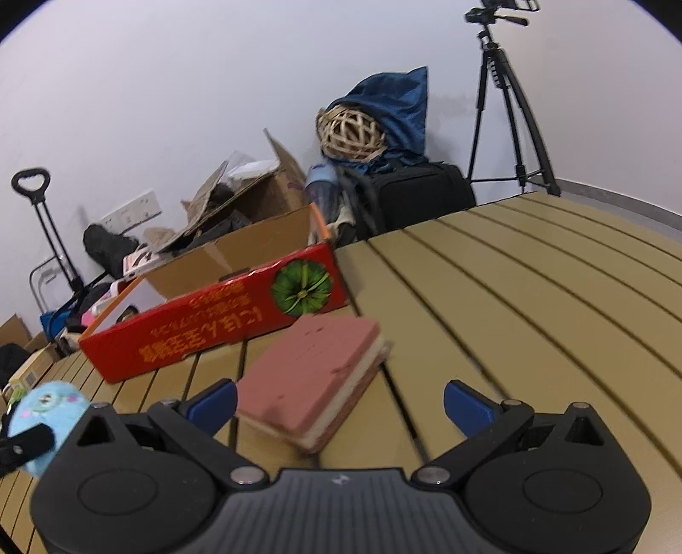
> Am I right that the wicker ball at x=350, y=130 is closer to the camera than the red box at x=222, y=328, or not? Return a boolean.
False
> Tell me how far into the scene the black case at x=420, y=200 sits, measured from the camera. Measure in centimetres.
66.1
> distance camera the pink sponge block at x=316, y=373
Measure in centimetres.
19.3
> From the camera, how far is the tripod at x=507, y=102? Measure in centimetres.
70.1
> What is the depth value of the spot at pixel x=119, y=214? Measure in centimetres.
89.5
> What's the range from the camera to the spot at pixel x=390, y=158? Measure in centimetres.
79.4
> Find the depth of the spot at pixel x=287, y=462. Measure in centimetres.
17.7
